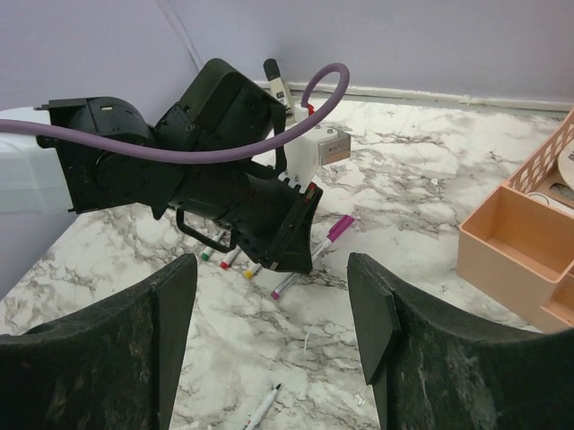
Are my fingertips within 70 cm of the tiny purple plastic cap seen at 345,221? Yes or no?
Yes.
